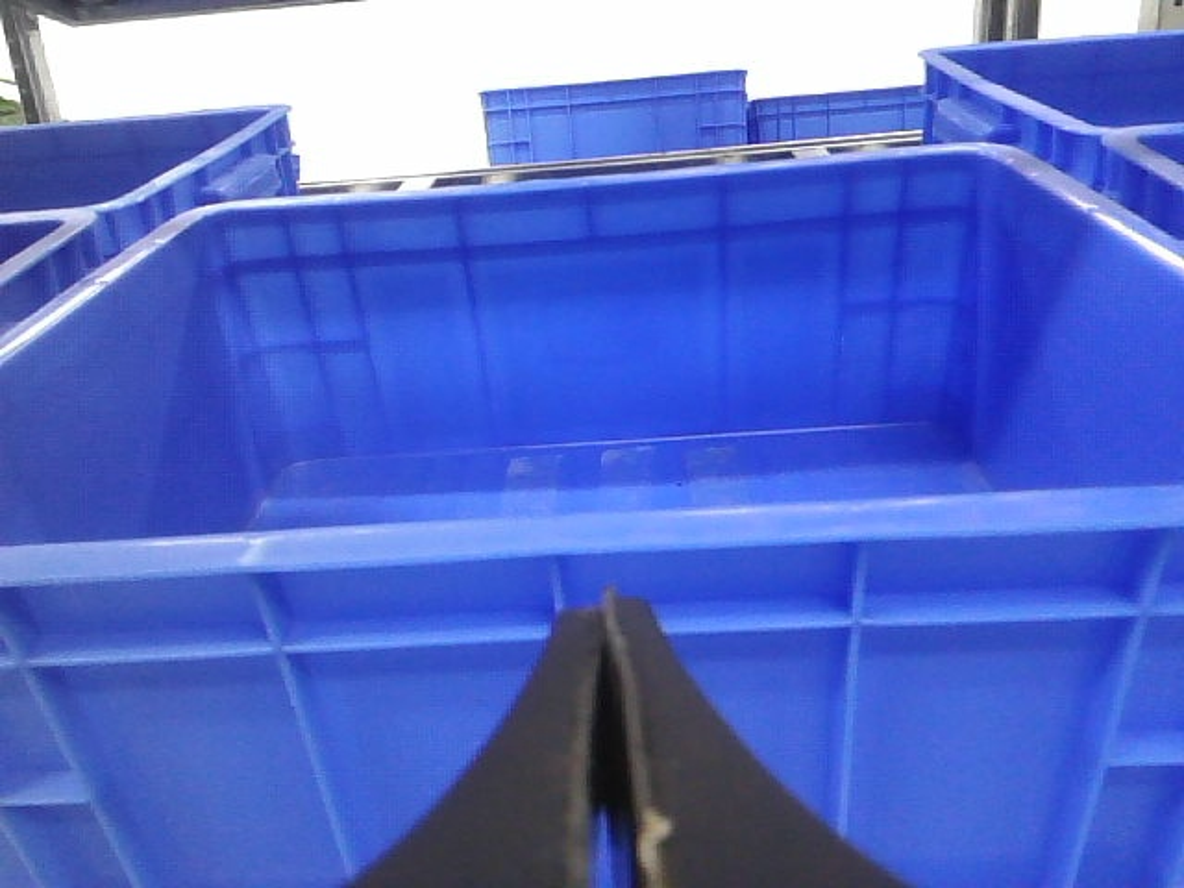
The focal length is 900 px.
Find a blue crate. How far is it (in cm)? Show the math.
Pixel: (648, 115)
Endpoints: (488, 128), (744, 107)
Size in the image = sqrt((744 - 488)^2 + (128 - 107)^2) = 257 px
Actual size: about 39.2 cm
Depth = focal length * actual size / size in the image = 900 * 39.2 / 257 = 137.3 cm
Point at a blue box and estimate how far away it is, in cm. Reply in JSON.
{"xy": [890, 110], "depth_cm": 163.9}
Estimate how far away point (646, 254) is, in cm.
47.9
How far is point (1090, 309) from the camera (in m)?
0.360
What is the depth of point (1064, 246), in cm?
37.8
